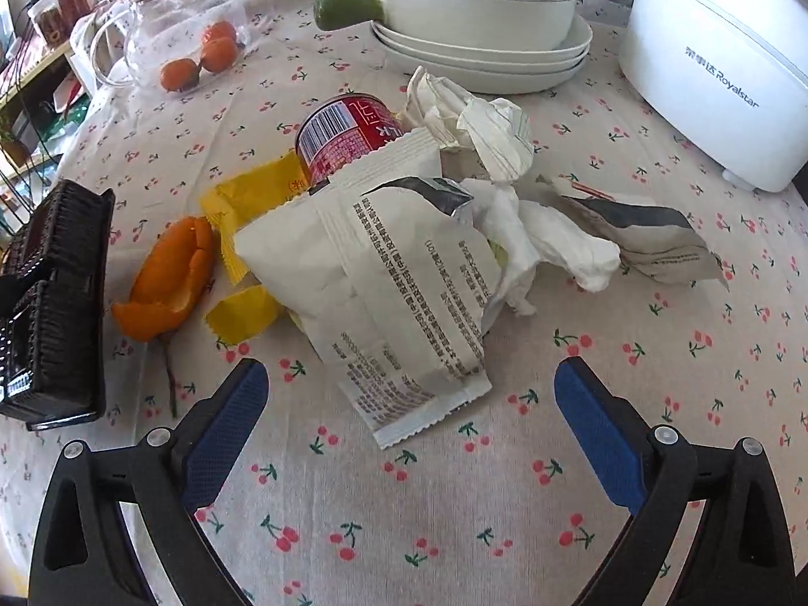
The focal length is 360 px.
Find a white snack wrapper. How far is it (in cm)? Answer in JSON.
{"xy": [388, 283], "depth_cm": 11.2}
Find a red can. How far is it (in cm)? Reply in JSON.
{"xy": [353, 125], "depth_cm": 13.7}
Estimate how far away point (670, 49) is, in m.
0.174
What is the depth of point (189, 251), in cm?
15.3
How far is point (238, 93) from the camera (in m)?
0.249
